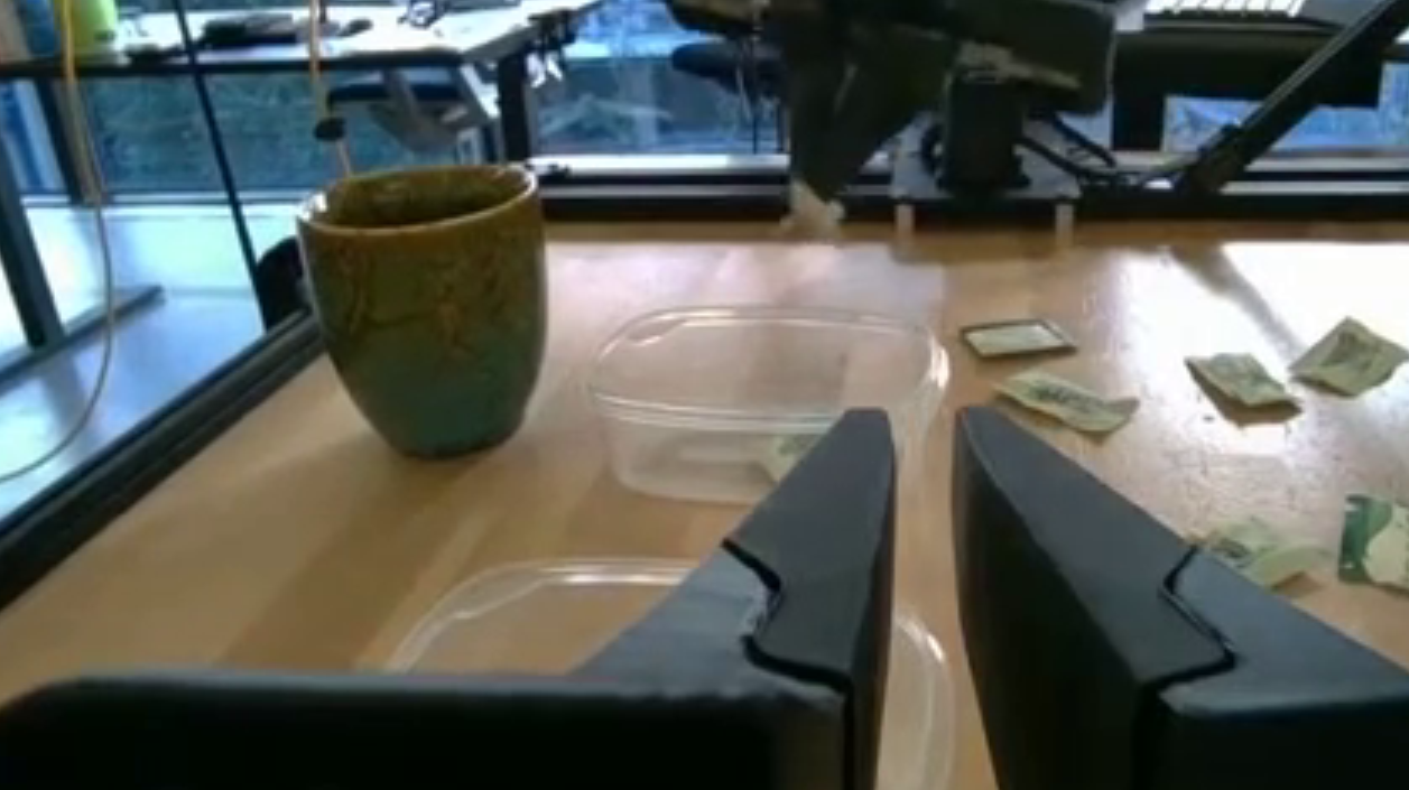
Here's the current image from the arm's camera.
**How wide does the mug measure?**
Roughly 9.3 centimetres.

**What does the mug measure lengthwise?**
Roughly 13.2 centimetres.

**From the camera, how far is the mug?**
Roughly 42.9 centimetres.

